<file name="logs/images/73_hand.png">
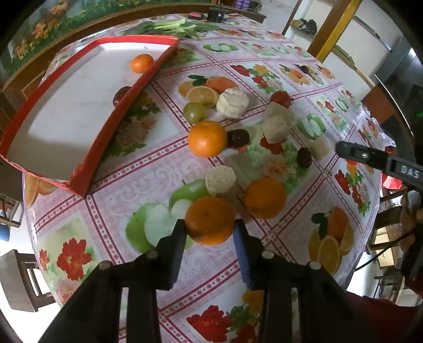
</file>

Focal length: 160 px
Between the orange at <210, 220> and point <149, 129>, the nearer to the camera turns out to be the orange at <210, 220>.
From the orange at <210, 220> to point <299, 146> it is 15.9 centimetres.
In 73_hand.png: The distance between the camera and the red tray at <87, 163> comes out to 9.7 centimetres.
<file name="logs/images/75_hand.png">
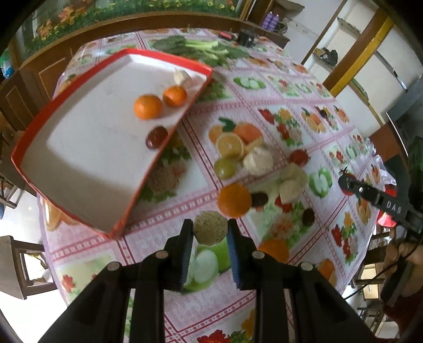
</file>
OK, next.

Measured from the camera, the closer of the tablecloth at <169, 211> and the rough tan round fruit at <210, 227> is the rough tan round fruit.
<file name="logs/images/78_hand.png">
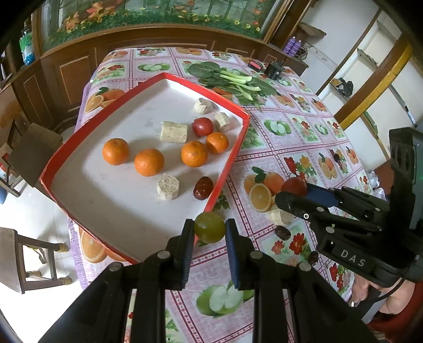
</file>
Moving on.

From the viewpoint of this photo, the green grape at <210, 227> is 10.8 centimetres away.
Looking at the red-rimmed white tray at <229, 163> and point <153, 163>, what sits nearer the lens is point <153, 163>.
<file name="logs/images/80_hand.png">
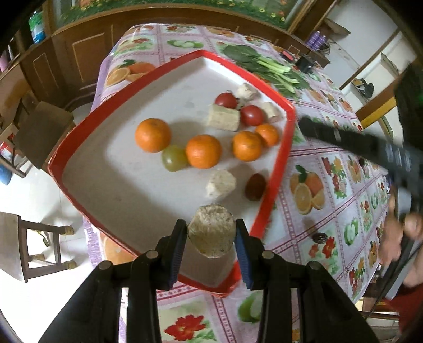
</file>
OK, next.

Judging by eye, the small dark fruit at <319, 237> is 18.5 centimetres from the camera.
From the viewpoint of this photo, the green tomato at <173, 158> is 14.2 centimetres away.
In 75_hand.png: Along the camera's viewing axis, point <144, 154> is 16.8 centimetres out.
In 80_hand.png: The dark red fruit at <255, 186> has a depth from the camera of 16.7 centimetres.
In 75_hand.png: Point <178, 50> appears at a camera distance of 28.4 centimetres.
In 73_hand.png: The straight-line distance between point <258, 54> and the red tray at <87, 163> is 39.4 centimetres.
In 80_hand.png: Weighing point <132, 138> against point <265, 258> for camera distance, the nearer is point <265, 258>.
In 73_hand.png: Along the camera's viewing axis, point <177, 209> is 13.1 centimetres out.
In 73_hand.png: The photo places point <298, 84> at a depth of 26.0 centimetres.
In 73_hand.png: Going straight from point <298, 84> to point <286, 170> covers 23.9 centimetres.
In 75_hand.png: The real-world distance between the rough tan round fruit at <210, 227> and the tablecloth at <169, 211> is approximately 6.5 centimetres.
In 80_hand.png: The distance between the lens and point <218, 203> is 16.4 centimetres.
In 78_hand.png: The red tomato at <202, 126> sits 22.9 centimetres from the camera.
